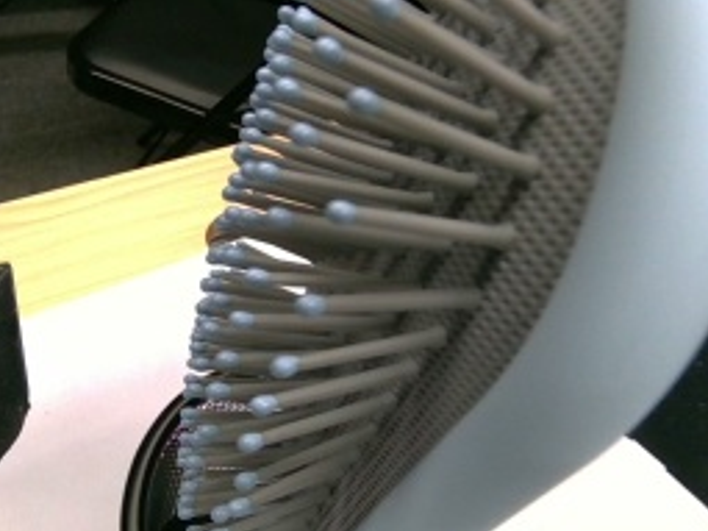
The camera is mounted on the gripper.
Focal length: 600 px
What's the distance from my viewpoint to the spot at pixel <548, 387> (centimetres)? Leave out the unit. 4.5
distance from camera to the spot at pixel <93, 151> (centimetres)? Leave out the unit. 130.0
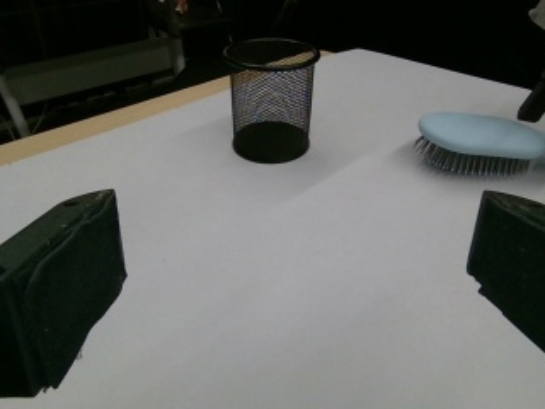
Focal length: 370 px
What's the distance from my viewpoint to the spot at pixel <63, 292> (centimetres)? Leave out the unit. 6.8
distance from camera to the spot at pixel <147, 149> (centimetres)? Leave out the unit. 39.9
